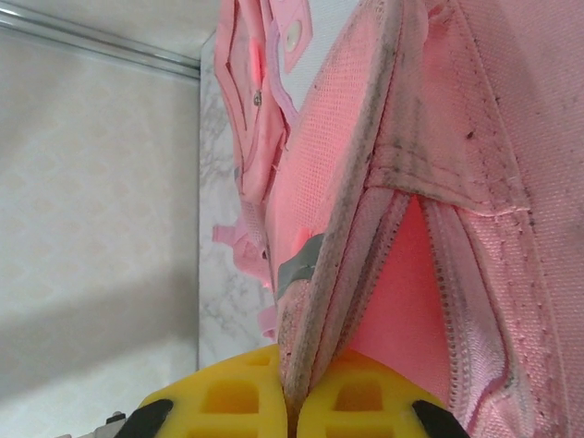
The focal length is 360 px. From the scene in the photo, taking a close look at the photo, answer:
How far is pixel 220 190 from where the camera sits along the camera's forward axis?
1.835ft

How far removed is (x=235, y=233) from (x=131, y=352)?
0.309 meters

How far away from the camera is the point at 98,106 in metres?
0.616

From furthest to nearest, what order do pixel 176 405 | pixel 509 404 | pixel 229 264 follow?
pixel 229 264, pixel 509 404, pixel 176 405

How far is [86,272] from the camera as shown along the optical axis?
1.924ft

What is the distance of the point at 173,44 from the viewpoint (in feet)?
2.120

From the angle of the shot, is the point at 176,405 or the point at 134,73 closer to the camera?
the point at 176,405

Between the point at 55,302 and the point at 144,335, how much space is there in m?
0.151

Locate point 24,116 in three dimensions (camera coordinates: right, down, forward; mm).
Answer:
(-409, -156, 553)

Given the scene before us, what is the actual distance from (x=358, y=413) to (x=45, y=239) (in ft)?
2.064

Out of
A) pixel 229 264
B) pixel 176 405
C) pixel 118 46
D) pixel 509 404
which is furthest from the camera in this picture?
pixel 118 46

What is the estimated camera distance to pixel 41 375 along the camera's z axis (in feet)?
1.771

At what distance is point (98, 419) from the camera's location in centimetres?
58.0

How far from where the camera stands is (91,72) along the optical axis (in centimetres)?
61.2

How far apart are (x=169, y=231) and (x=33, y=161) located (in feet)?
0.774

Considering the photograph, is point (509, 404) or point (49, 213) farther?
point (49, 213)

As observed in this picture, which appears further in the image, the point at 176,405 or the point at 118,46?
the point at 118,46

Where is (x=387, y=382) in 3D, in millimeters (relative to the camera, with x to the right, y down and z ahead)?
(20, 33, 73)

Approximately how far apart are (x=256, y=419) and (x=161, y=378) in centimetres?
67.0

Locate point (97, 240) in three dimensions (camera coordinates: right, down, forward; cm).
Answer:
(-32.3, 3.6, 60.0)

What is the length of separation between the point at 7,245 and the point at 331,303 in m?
0.623

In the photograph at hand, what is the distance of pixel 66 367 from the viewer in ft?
1.836

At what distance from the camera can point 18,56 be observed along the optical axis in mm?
554
